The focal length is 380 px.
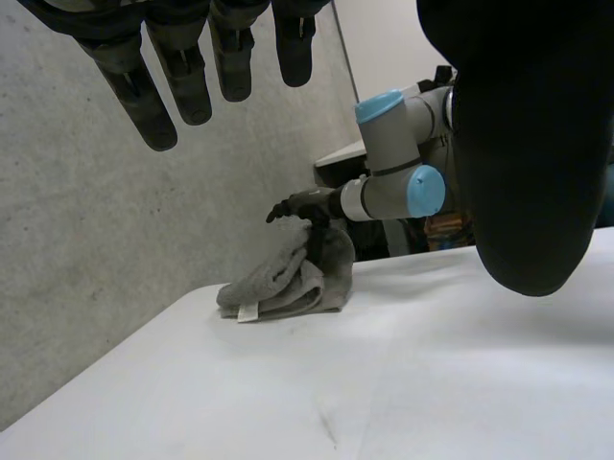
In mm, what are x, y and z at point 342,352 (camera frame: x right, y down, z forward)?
(43, 148, 467)

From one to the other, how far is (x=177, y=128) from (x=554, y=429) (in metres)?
0.973

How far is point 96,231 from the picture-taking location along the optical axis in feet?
2.383

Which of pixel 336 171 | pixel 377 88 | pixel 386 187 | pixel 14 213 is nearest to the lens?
pixel 386 187

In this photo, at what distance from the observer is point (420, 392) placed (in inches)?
14.27

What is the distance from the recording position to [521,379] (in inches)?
13.27

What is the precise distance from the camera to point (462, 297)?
19.59 inches

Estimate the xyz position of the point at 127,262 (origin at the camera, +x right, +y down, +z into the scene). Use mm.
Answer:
(-375, 60, 779)

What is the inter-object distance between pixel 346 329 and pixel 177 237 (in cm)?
55.9

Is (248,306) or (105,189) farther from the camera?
(105,189)

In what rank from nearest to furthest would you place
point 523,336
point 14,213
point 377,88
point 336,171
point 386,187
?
1. point 523,336
2. point 386,187
3. point 14,213
4. point 336,171
5. point 377,88

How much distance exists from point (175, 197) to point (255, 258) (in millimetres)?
360

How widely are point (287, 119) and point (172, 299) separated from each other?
986mm

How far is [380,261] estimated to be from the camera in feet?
2.320

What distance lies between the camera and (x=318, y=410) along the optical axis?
0.381m

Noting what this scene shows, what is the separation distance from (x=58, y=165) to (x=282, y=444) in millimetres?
631

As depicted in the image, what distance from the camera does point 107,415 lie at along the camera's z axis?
0.492 m

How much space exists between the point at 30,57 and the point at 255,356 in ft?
2.181

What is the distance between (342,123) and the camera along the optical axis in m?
2.277

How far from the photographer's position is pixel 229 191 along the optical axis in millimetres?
1141

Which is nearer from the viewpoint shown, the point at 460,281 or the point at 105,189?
the point at 460,281

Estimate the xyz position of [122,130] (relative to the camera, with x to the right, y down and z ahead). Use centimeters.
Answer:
(-40.8, -22.6, 82.2)

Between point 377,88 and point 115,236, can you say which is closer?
point 115,236
